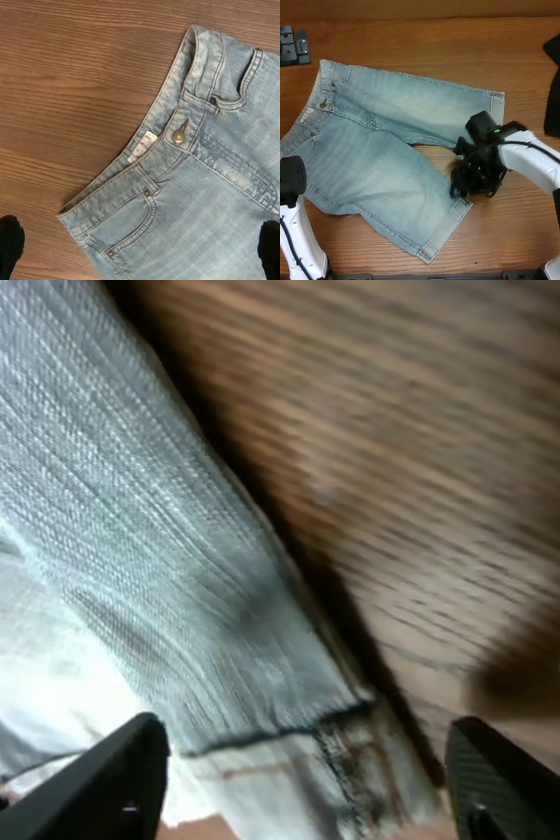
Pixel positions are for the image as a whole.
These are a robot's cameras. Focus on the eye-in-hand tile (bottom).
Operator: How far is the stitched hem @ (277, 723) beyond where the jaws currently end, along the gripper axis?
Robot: Close to 1.6 cm.
